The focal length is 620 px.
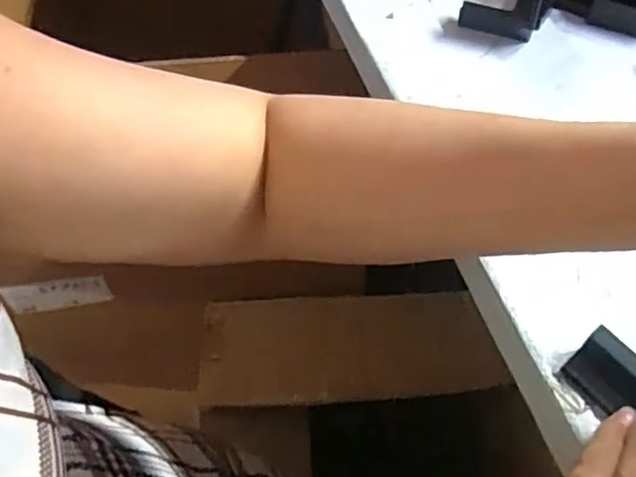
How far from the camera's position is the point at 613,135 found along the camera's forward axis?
21.5 cm

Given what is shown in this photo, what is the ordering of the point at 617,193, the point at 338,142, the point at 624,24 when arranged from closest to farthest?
1. the point at 617,193
2. the point at 338,142
3. the point at 624,24

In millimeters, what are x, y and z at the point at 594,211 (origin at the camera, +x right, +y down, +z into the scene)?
(102, -10, 218)

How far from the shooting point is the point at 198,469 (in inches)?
18.70

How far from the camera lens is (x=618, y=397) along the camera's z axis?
0.28 m

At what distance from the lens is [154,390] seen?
0.69 m

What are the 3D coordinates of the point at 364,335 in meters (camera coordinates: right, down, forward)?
(0.058, 0.113, 0.752)

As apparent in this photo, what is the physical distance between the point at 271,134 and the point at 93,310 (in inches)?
19.22

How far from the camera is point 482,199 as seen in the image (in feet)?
0.79

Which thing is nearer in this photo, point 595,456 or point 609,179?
point 609,179

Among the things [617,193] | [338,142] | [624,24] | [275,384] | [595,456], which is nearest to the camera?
[617,193]

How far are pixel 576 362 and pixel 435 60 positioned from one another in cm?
24.0

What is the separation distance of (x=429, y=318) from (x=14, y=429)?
1.821 ft

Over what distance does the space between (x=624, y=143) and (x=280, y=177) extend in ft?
0.52

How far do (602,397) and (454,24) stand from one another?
0.30 metres

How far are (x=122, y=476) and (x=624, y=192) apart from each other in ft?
1.05

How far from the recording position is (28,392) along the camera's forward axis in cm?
27.9

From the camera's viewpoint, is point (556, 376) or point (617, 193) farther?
point (556, 376)

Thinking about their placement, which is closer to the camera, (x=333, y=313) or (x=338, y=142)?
(x=338, y=142)

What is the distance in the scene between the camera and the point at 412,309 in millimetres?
767

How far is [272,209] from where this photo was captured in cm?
31.2

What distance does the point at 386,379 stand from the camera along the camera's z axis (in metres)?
0.72

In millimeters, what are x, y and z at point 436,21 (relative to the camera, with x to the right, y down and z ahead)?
(91, -165, 453)
